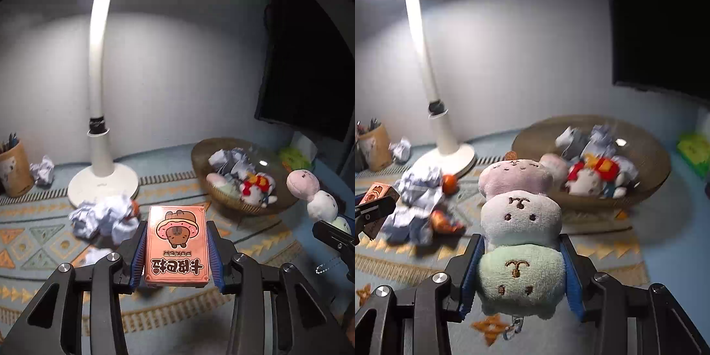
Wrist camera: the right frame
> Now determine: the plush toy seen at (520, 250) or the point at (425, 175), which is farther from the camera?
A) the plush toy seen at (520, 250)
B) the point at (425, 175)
B) the point at (425, 175)
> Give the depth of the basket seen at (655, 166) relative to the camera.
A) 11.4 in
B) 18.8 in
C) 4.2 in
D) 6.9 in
A) 11.4 in
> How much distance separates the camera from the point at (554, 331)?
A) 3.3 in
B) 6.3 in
B) 6.3 in
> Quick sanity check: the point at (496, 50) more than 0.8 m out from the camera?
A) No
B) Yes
A) No
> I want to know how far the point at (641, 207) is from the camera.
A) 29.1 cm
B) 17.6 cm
A) 29.1 cm
